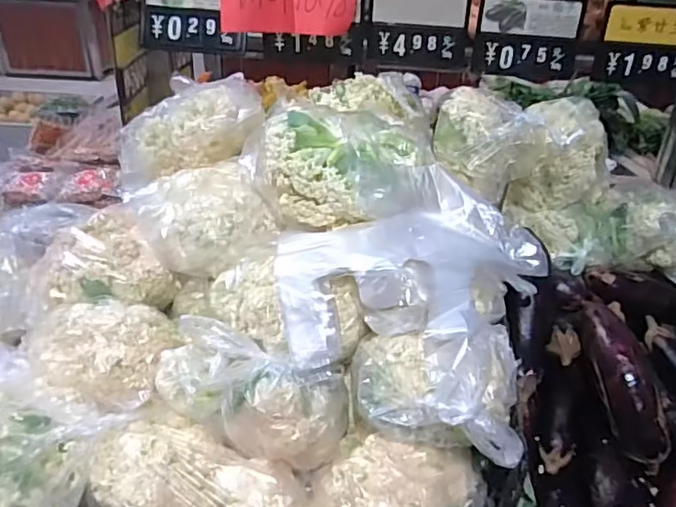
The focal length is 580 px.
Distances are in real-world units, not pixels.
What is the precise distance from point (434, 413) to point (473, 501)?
152 millimetres

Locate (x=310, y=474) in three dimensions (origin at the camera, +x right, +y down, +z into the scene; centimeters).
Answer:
(-3.4, 28.0, 74.7)

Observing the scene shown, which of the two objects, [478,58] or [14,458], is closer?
[14,458]

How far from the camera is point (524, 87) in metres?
1.641

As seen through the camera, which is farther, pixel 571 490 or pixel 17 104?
pixel 17 104

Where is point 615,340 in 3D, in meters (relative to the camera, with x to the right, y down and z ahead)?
(0.362, 0.114, 0.744)

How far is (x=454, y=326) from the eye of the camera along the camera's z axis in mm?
657

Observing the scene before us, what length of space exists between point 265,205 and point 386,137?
20.1cm

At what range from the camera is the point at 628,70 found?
1.212 m

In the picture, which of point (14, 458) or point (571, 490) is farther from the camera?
point (571, 490)

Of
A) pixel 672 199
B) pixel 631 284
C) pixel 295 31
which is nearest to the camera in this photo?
pixel 631 284

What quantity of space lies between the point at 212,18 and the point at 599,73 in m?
0.827

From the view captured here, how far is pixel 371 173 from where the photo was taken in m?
0.790

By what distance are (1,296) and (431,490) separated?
2.113 ft

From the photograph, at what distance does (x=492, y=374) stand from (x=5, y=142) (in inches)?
66.16

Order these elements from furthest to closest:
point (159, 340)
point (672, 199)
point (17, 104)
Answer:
point (17, 104)
point (672, 199)
point (159, 340)

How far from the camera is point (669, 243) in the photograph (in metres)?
1.015

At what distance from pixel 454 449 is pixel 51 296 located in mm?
562

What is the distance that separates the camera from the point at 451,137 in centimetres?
106.6

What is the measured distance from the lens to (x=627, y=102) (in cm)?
150.6

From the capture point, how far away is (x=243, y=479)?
666mm

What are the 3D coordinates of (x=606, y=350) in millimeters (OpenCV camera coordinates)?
(350, 126, 746)

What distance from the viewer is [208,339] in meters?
0.721
